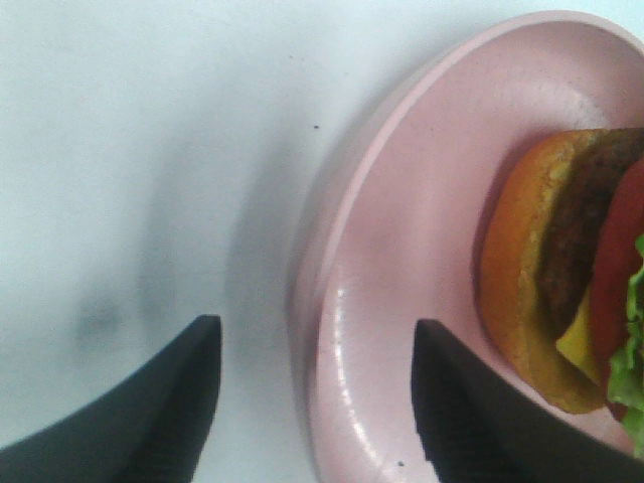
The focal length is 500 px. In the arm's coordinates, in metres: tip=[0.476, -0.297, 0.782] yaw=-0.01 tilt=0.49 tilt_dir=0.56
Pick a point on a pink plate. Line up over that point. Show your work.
Pink plate: pixel (404, 303)
Going straight down, the gripper lands at: (281, 321)
Gap right in the picture ≈ 0.042 m
Gap up in the picture ≈ 0.001 m
Picture right, in the arm's axes = (cos(yaw), sin(yaw)) = (cos(-0.01), sin(-0.01)) = (1.000, -0.010)
Picture up, in the arm's axes = (-sin(yaw), cos(yaw)) = (0.010, 1.000)
Move = gap right * picture right + gap up * picture up = 0.042 * (1.000, -0.010) + 0.001 * (0.010, 1.000) = (0.042, 0.001) m
New position = tip + move = (0.476, -0.297) + (0.042, 0.001) = (0.518, -0.296) m
Length of the move = sqrt(0.042^2 + 0.001^2) = 0.042 m
Lined up already (within 0.02 m)? 0.042 >= 0.02, so no
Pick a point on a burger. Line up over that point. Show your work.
Burger: pixel (562, 273)
Going straight down, the gripper lands at: (281, 321)
Gap right in the picture ≈ 0.087 m
Gap up in the picture ≈ 0.012 m
Picture right, in the arm's axes = (cos(yaw), sin(yaw)) = (cos(-0.01), sin(-0.01)) = (1.000, -0.010)
Picture up, in the arm's axes = (-sin(yaw), cos(yaw)) = (0.010, 1.000)
Move = gap right * picture right + gap up * picture up = 0.087 * (1.000, -0.010) + 0.012 * (0.010, 1.000) = (0.087, 0.011) m
New position = tip + move = (0.476, -0.297) + (0.087, 0.011) = (0.563, -0.286) m
Length of the move = sqrt(0.087^2 + 0.011^2) = 0.088 m
Lined up already (within 0.02 m)? 0.088 >= 0.02, so no
